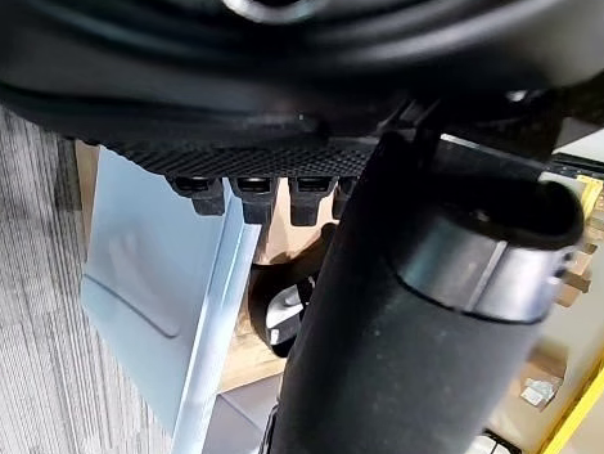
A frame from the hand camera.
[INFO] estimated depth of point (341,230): 6.8 cm
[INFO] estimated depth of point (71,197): 65.7 cm
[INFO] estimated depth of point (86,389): 80.6 cm
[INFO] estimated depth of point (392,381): 6.5 cm
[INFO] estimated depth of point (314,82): 4.9 cm
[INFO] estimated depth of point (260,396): 49.1 cm
